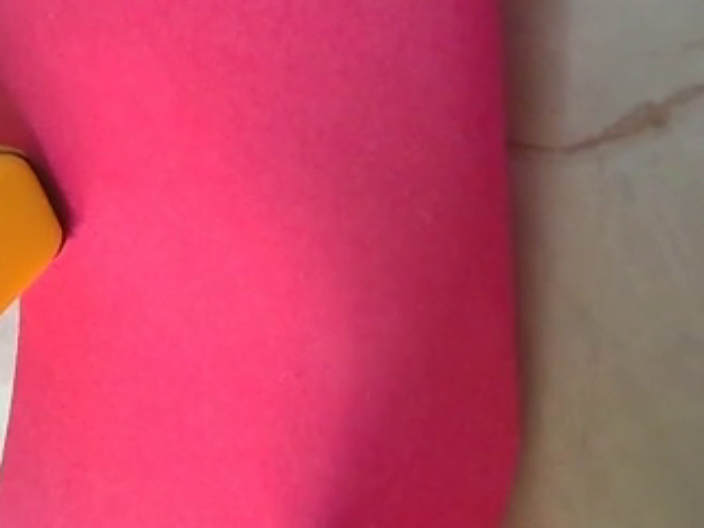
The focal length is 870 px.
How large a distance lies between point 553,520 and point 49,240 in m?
0.074

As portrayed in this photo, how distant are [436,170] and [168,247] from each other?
0.140 feet

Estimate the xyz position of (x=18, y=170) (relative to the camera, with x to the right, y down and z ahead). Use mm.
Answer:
(-45, -13, 113)

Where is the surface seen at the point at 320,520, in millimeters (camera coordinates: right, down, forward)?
(-4, 30, 101)

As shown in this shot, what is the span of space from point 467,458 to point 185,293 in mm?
40

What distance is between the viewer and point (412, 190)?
0.073 m

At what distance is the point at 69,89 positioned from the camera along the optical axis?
102 millimetres

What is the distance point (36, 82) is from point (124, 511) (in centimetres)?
6.9

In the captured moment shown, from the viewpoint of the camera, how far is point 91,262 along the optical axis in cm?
11.5

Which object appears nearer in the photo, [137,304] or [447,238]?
[447,238]

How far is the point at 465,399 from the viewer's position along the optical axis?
80 mm

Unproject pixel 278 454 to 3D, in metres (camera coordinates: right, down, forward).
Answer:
(-0.009, 0.023, 0.103)

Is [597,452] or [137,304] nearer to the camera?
[597,452]

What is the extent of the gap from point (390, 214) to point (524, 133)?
15mm

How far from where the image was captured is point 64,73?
0.101 m

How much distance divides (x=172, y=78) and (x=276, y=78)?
0.016 m

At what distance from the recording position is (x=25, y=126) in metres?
0.114

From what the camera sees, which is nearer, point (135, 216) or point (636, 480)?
point (636, 480)

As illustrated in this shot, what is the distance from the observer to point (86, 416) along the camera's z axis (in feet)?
0.440

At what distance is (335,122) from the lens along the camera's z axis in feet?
0.244

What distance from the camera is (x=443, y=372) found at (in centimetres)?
8.0
